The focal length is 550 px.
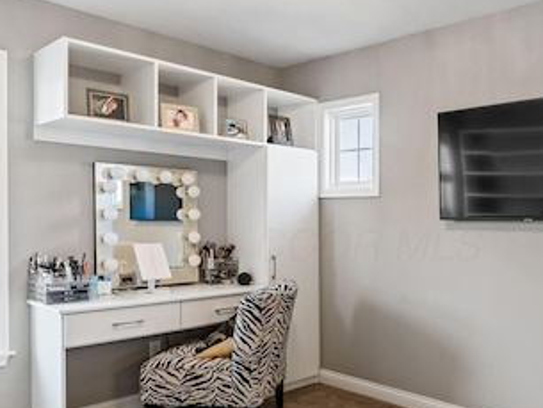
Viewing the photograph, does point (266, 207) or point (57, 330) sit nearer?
point (57, 330)

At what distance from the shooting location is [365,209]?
3.89 meters

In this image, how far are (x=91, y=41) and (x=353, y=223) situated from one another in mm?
2035

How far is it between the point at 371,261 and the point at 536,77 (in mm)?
1632

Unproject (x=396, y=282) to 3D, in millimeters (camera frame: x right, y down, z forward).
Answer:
(865, 540, 3656)

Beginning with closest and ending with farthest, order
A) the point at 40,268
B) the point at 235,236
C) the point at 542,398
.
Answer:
the point at 542,398 < the point at 40,268 < the point at 235,236

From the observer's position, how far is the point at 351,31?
365cm

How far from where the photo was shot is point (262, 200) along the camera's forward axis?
3938 millimetres

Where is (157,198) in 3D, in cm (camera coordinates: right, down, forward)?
(-73, -2, 390)

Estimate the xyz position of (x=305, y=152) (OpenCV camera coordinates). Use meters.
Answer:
(0.27, -0.38, 4.12)

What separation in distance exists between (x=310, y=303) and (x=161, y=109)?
170cm

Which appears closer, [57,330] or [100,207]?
[57,330]

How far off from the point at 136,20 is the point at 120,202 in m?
1.14

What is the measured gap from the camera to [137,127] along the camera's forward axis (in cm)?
340

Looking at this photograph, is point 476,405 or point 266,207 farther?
point 266,207

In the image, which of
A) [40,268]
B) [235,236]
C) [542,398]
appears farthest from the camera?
[235,236]

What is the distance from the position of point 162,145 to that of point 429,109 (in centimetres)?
178

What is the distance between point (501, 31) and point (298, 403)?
272 cm

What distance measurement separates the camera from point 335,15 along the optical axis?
3.38 m

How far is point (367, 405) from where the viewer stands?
360 cm

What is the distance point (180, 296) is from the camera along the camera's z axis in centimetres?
348

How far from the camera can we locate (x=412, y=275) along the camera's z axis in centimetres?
355

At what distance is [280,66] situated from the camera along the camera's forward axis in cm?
462
